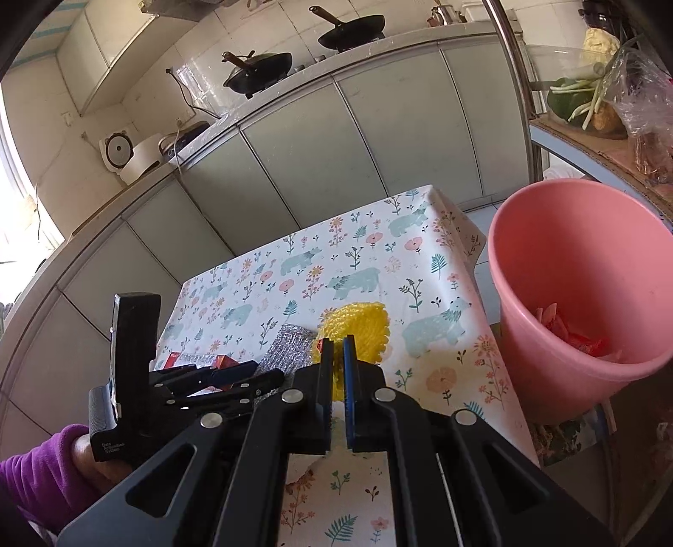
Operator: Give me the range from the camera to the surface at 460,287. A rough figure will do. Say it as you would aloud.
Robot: Twenty-one centimetres.
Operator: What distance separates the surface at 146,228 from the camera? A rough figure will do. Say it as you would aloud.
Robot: Seventy-six centimetres.
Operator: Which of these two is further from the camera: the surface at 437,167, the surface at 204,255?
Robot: The surface at 204,255.
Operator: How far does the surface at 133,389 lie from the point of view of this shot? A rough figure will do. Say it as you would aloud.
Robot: Eleven centimetres.
